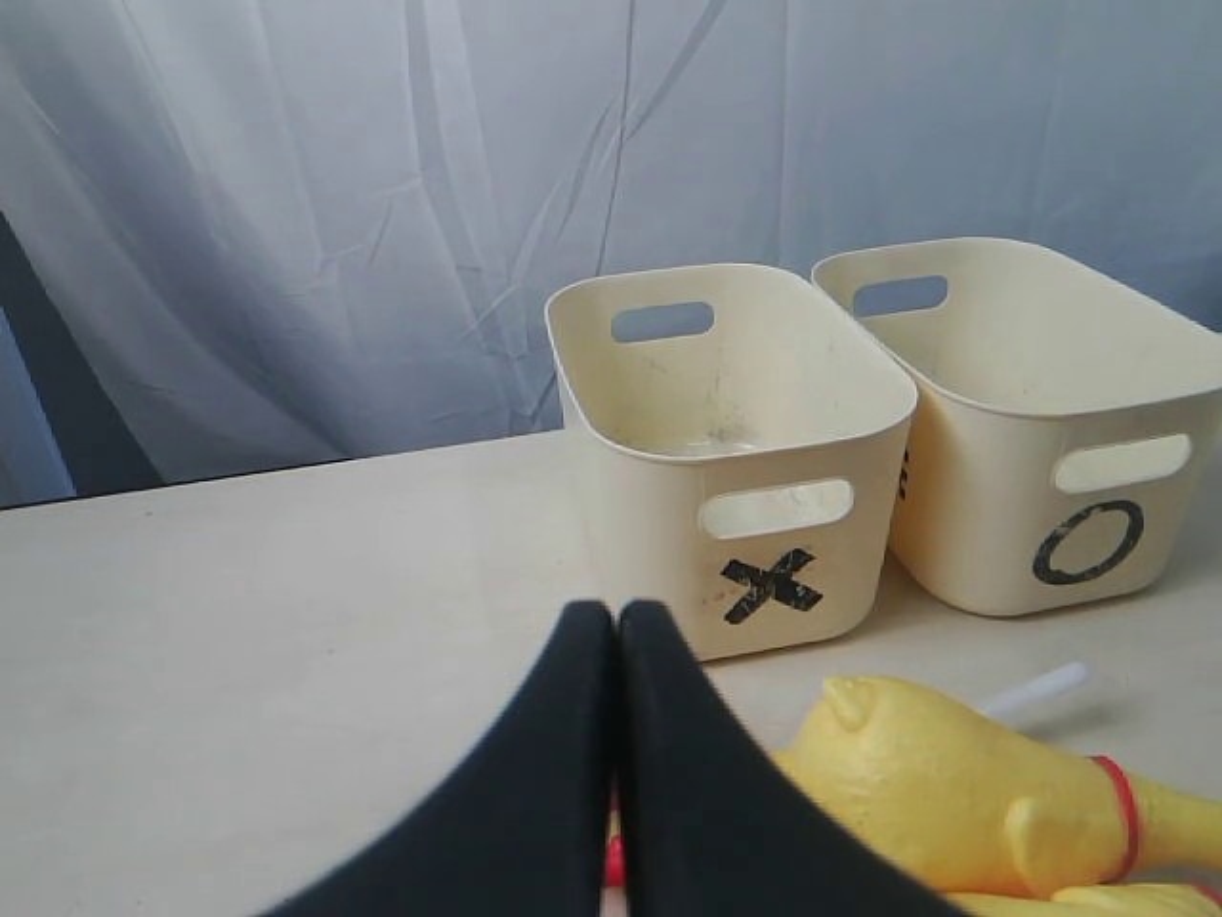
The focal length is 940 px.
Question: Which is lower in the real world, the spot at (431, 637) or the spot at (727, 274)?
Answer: spot at (431, 637)

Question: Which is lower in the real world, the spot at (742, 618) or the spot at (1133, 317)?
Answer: spot at (742, 618)

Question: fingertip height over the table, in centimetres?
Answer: 29.5

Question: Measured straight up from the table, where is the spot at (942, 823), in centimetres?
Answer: 9.3

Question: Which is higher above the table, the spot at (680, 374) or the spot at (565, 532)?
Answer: spot at (680, 374)

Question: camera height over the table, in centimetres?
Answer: 38.2

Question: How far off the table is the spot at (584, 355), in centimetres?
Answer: 9.5

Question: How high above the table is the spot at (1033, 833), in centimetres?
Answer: 8.9

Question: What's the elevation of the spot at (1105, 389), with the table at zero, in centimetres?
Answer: 8.0

